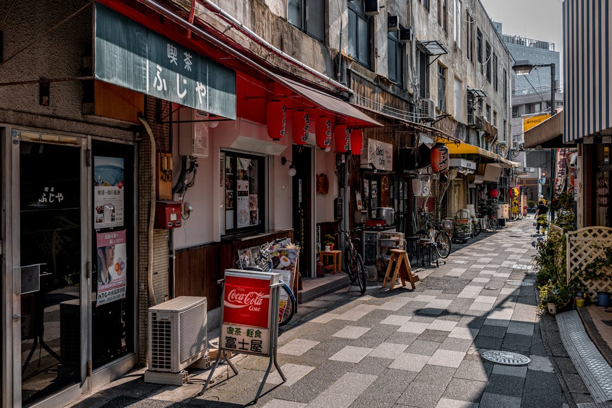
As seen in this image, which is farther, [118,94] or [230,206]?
[230,206]

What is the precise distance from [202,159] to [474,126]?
23050 mm

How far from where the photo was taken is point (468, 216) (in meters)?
24.9

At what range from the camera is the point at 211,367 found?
662 cm

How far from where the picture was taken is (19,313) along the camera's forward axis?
4836mm

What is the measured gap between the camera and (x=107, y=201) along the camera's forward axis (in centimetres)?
602

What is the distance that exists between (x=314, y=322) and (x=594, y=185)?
705cm

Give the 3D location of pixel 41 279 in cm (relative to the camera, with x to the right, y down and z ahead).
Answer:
(-272, 78, 512)

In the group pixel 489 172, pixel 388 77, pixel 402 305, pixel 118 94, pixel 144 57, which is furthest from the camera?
pixel 489 172

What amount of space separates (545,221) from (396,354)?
7.76 meters

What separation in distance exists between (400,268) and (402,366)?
550 centimetres

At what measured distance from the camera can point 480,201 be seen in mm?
31406

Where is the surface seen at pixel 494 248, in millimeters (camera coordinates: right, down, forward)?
(7843, 1870, 20734)

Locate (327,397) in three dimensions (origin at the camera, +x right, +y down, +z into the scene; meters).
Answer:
(0.25, 2.20, 5.65)

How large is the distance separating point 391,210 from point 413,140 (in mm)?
4691

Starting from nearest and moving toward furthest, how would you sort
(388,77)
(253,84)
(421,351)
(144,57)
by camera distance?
(144,57), (421,351), (253,84), (388,77)

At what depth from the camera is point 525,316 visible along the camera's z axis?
30.7 ft

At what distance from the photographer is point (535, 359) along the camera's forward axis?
6.90m

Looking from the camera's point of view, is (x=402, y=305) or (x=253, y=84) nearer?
(x=253, y=84)

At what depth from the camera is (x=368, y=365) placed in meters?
6.70

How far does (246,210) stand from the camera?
9.83 meters

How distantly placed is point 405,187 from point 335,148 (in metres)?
7.12
